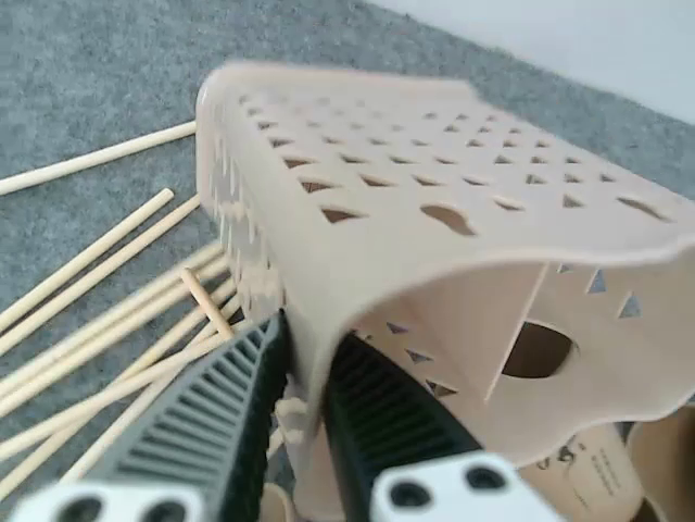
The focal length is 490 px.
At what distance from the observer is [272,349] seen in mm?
113

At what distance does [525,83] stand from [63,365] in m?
0.327

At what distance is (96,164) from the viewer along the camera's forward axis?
228mm

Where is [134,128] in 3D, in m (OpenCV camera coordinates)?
(-0.104, -0.066, 0.240)

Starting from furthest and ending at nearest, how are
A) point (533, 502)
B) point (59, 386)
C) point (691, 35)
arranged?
point (691, 35) → point (59, 386) → point (533, 502)

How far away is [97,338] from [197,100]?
4.98 inches

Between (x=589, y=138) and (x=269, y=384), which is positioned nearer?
(x=269, y=384)

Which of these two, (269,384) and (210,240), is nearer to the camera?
(269,384)

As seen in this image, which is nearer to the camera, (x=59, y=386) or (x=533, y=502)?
(x=533, y=502)

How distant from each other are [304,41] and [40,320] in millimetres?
211

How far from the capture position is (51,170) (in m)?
0.221

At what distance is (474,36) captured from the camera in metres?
0.359

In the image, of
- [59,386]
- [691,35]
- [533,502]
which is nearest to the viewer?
[533,502]

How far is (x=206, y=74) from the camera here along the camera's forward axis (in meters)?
0.261

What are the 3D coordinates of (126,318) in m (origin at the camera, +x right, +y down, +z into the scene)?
(-0.096, 0.023, 0.214)

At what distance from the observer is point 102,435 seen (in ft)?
0.646

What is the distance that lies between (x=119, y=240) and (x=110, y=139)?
52 millimetres

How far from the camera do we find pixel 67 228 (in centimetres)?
21.7

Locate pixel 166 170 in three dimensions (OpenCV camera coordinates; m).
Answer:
(-0.088, -0.046, 0.238)

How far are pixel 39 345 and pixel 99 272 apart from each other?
0.121 feet

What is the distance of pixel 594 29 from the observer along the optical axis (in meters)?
0.343

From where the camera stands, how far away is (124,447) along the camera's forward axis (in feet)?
0.278

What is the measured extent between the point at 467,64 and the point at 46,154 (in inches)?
10.46
